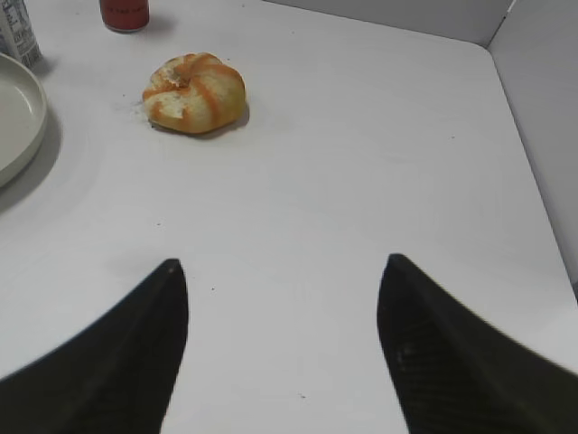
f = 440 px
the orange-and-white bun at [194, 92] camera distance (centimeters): 43.5
